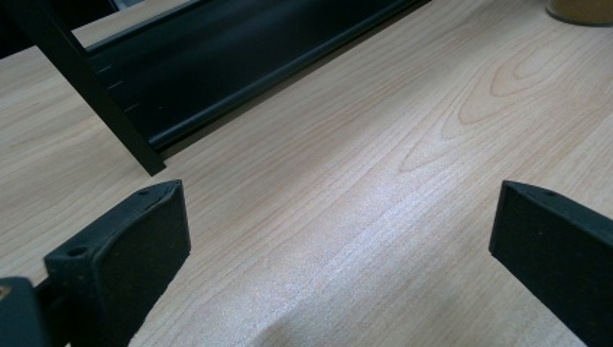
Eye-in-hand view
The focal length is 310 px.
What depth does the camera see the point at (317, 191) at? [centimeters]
around 13.2 cm
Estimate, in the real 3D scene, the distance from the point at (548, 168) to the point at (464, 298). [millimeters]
around 66 mm
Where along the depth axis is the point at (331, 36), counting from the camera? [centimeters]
around 19.4 cm
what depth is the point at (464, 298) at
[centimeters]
around 9.6 cm
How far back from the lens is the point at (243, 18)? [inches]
around 9.3 in
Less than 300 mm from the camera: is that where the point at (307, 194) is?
yep
